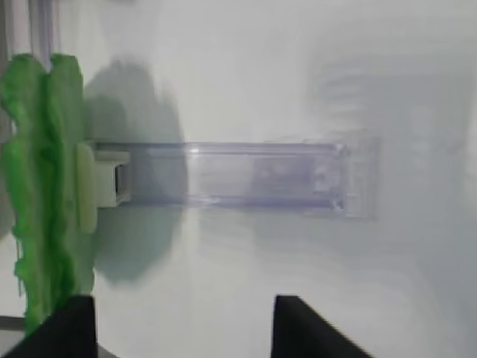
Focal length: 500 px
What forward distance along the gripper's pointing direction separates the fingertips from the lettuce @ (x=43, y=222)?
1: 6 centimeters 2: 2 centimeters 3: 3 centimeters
1
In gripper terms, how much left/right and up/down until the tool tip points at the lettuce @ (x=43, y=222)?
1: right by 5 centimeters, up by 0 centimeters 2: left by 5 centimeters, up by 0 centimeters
2
